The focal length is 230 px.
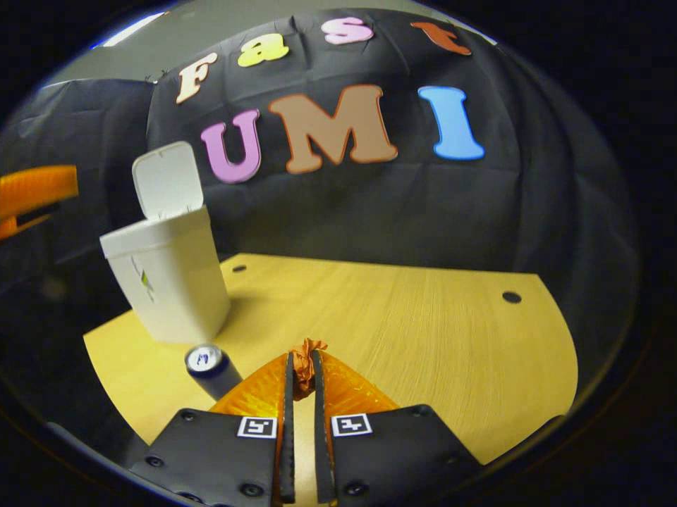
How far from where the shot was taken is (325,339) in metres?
0.398

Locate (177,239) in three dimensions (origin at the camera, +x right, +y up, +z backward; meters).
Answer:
(-0.264, 0.033, -0.320)

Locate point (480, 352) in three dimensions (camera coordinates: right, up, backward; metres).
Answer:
(0.259, -0.180, -0.314)

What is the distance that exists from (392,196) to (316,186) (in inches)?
9.67

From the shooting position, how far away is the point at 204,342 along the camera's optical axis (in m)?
0.385

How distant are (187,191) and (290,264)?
0.459 meters

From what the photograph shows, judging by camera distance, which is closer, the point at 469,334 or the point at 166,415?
the point at 166,415

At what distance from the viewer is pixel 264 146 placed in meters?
0.728

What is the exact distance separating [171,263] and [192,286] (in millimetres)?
67

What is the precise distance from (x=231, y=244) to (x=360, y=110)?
0.811m

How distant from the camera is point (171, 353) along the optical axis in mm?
343

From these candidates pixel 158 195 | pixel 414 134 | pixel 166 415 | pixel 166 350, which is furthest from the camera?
pixel 414 134

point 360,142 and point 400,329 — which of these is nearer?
point 400,329

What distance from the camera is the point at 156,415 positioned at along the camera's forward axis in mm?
183

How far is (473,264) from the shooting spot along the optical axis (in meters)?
0.664

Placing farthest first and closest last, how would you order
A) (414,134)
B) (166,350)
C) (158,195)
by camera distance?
1. (414,134)
2. (158,195)
3. (166,350)

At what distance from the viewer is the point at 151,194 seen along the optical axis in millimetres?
397

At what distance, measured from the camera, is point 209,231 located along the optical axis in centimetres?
43.6

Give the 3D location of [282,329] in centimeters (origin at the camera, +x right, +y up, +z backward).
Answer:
(-10.9, -17.4, -43.5)

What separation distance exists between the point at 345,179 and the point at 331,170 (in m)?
0.056

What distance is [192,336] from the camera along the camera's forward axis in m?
0.373

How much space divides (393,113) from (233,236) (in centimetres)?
82.8

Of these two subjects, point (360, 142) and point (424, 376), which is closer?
point (424, 376)
